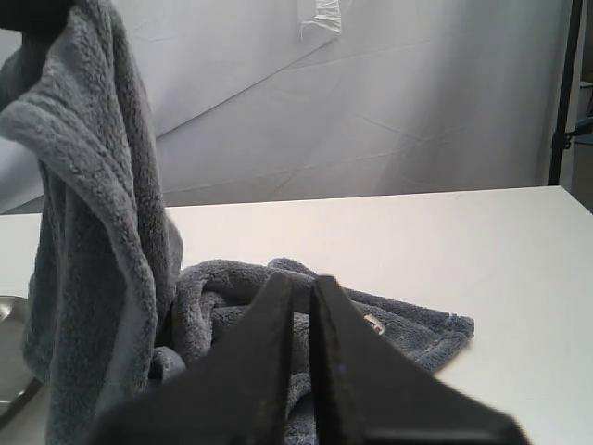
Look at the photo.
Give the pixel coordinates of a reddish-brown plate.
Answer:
reddish-brown plate not visible
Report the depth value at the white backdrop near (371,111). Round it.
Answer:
75 cm
